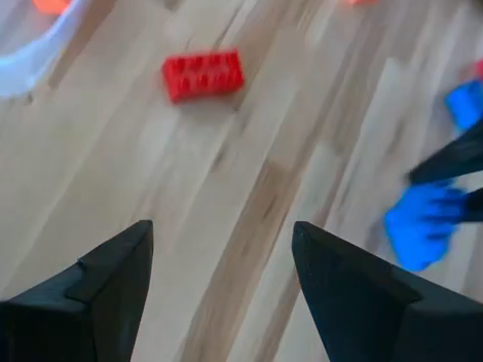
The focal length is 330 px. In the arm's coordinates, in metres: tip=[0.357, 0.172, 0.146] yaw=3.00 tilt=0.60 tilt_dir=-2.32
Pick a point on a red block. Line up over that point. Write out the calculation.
Red block: at (201, 74)
Spot straight below the gripper: (137, 231)
Error right in the image ≈ 0.046 m
Error up in the image ≈ 0.126 m
Image right, in the arm's axes = (cos(yaw), sin(yaw)) = (cos(3.00), sin(3.00)) = (-0.990, 0.141)
Image up, in the arm's axes = (-sin(yaw), cos(yaw)) = (-0.141, -0.990)
Move = error right × image right + error up × image up = 0.046 × (-0.990, 0.141) + 0.126 × (-0.141, -0.990) = (-0.063, -0.118) m
Target = tip + move = (0.357, 0.172) + (-0.063, -0.118) = (0.294, 0.054) m
Distance to move = √((-0.063)² + (-0.118)²) = 0.134 m
Already lined up (within 0.02 m)? 0.134 ≥ 0.02, so no
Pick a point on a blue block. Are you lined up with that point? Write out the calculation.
Blue block: at (467, 100)
Spot straight below the gripper: (137, 231)
Error right in the image ≈ 0.392 m
Error up in the image ≈ 0.152 m
Image right, in the arm's axes = (cos(yaw), sin(yaw)) = (cos(3.00), sin(3.00)) = (-0.990, 0.141)
Image up, in the arm's axes = (-sin(yaw), cos(yaw)) = (-0.141, -0.990)
Move = error right × image right + error up × image up = 0.392 × (-0.990, 0.141) + 0.152 × (-0.141, -0.990) = (-0.410, -0.095) m
Target = tip + move = (0.357, 0.172) + (-0.410, -0.095) = (-0.053, 0.077) m
Distance to move = √((-0.410)² + (-0.095)²) = 0.421 m
Lined up (within 0.02 m)? 0.421 ≥ 0.02, so no
